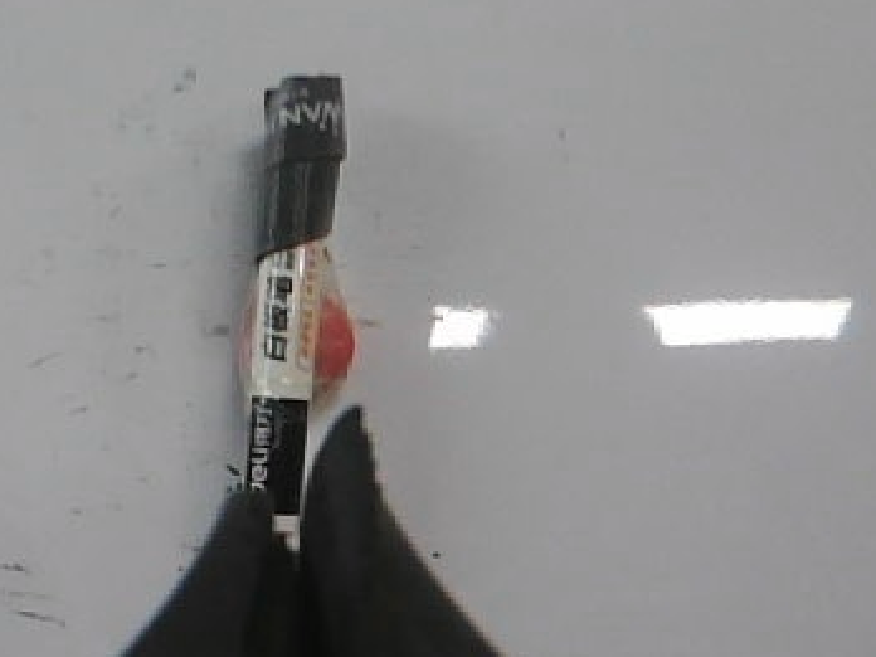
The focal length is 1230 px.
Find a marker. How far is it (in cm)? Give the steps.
Location: (303, 109)
Endpoints: (254, 304), (317, 308)
Size in the image = √((317 − 254)² + (308 − 304)²) = 63 px
Actual size ≈ 1.6 cm
Depth = focal length × actual size / size in the image = 1230 × 1.6 / 63 = 31.2 cm
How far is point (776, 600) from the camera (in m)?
0.318
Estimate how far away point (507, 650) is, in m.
0.321
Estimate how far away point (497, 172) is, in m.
0.330
